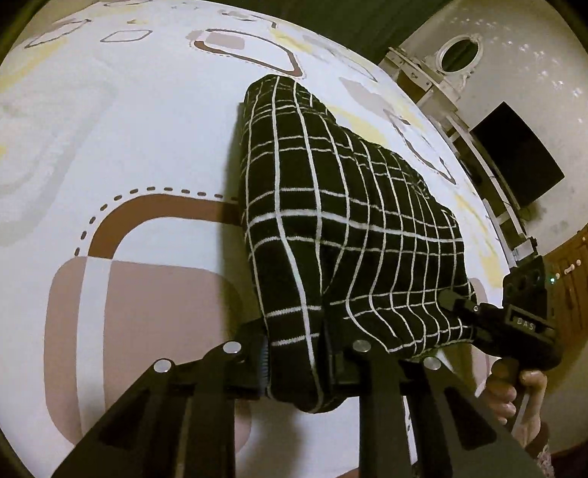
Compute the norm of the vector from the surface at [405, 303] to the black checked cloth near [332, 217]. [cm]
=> 8.9 cm
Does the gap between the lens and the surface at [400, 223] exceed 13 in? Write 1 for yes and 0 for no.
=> 0
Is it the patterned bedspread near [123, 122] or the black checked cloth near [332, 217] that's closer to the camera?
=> the black checked cloth
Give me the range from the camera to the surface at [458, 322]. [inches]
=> 6.2 in
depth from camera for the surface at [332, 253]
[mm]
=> 124 mm
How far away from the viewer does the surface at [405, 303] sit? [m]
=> 0.152 m
